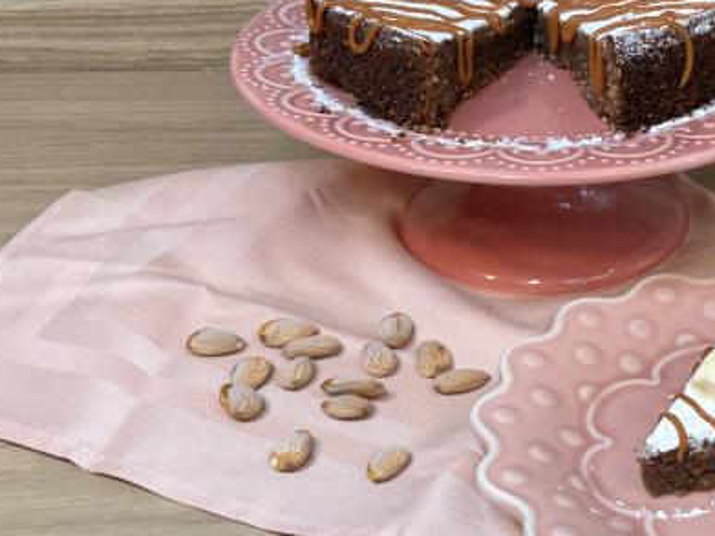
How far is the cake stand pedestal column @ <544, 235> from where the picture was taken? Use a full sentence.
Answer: In camera coordinates, the cake stand pedestal column @ <544, 235> has a depth of 1060 millimetres.
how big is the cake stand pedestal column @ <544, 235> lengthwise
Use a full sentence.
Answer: At full length, the cake stand pedestal column @ <544, 235> measures close to 131 millimetres.
